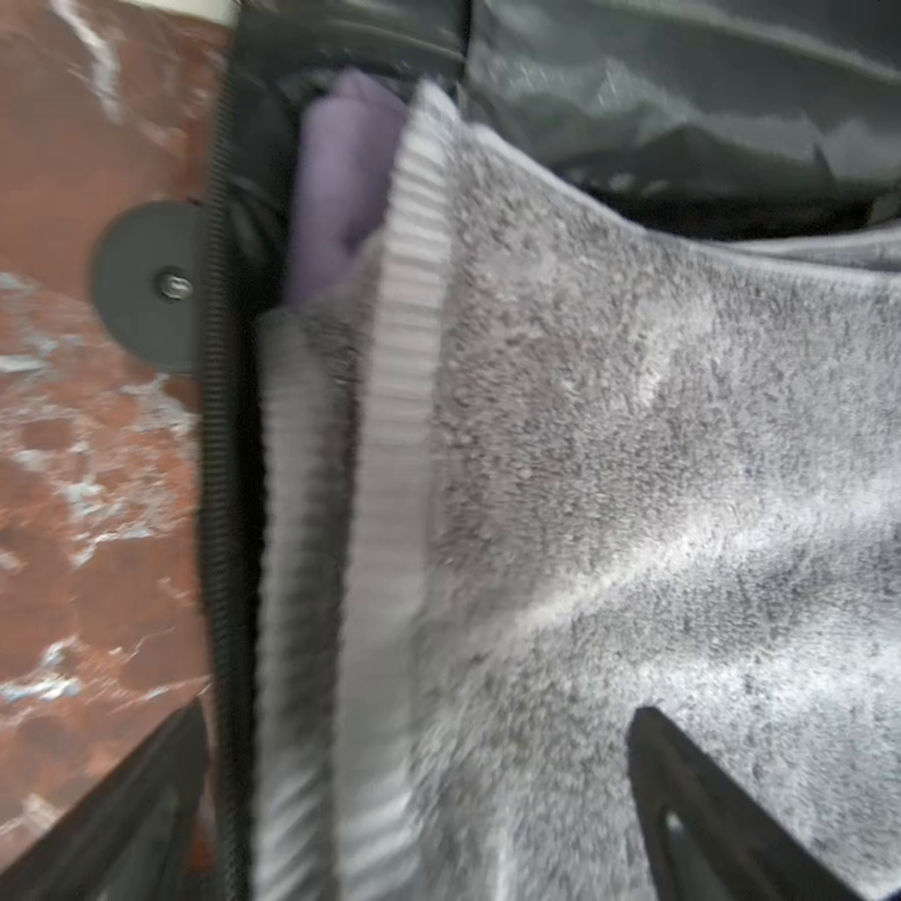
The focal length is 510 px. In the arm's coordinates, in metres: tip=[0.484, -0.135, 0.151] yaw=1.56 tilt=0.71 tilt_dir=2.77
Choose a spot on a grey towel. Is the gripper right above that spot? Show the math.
Grey towel: at (751, 468)
Where the gripper would land: (382, 705)
Gap right in the image ~ 0.118 m
Gap up in the image ~ 0.056 m
Image right, in the arm's axes = (cos(yaw), sin(yaw)) = (cos(1.56), sin(1.56)) = (0.011, 1.000)
Image up, in the arm's axes = (-sin(yaw), cos(yaw)) = (-1.000, 0.011)
Move = gap right * image right + gap up * image up = 0.118 * (0.011, 1.000) + 0.056 * (-1.000, 0.011) = (-0.055, 0.119) m
Goal = tip + move = (0.484, -0.135) + (-0.055, 0.119) = (0.429, -0.016) m
Distance to move = sqrt((-0.055)**2 + 0.119**2) = 0.131 m
Lined up (within 0.02 m)? 0.131 >= 0.02, so no
